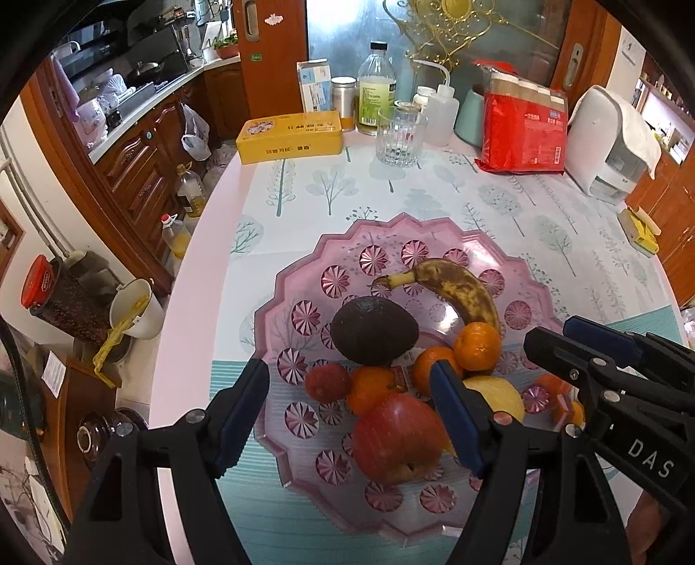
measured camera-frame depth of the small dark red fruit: 18.4 cm
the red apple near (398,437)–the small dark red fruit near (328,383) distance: 6.4 cm
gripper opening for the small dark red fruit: 3.5 cm
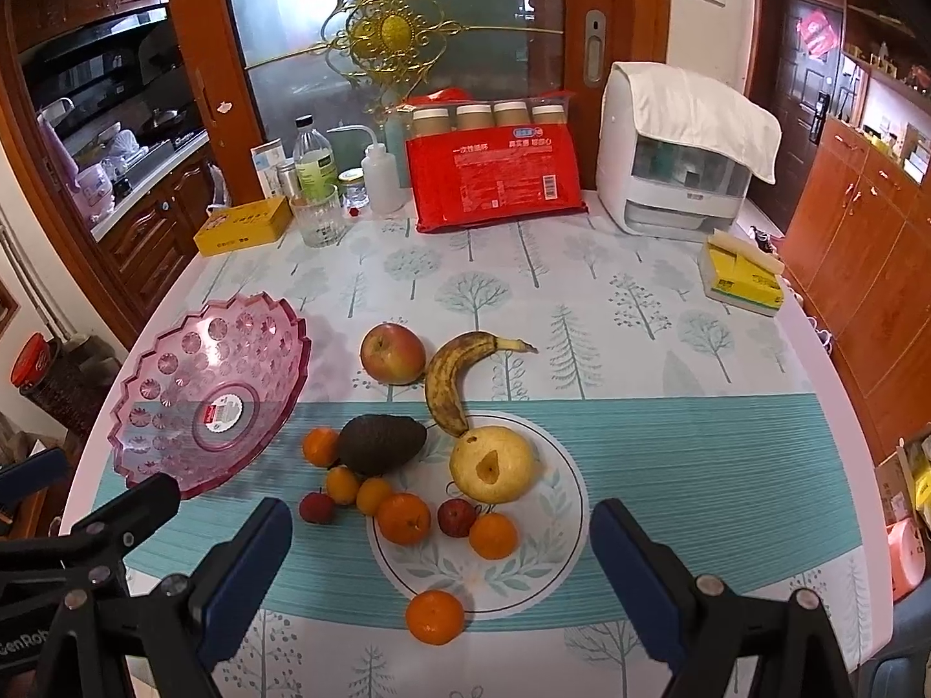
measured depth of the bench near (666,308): 47.8 cm
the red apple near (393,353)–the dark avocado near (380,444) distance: 9.7 cm
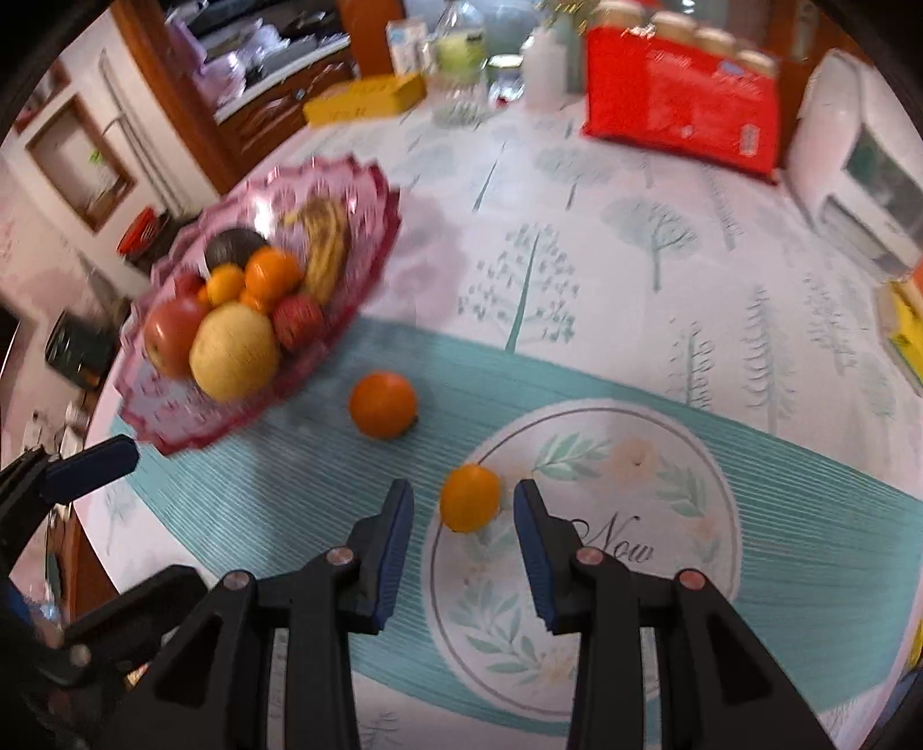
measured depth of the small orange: 17.2 cm
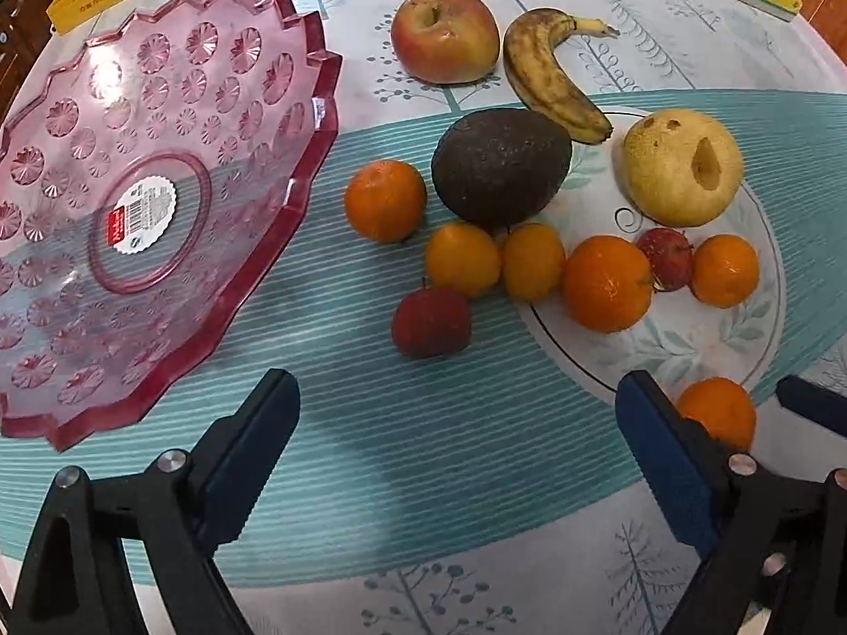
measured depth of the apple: 21.4 cm
